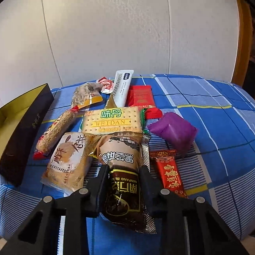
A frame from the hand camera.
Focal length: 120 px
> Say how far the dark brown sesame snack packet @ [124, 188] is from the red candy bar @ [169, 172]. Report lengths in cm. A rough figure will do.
5cm
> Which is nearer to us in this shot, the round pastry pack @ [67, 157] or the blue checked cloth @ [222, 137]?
The round pastry pack
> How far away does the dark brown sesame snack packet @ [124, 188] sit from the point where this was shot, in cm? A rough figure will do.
9cm
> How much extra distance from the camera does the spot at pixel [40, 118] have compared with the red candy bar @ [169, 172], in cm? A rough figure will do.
11cm
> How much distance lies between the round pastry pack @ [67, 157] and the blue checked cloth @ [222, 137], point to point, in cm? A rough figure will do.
23cm
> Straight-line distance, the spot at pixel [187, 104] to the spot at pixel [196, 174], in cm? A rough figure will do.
15cm
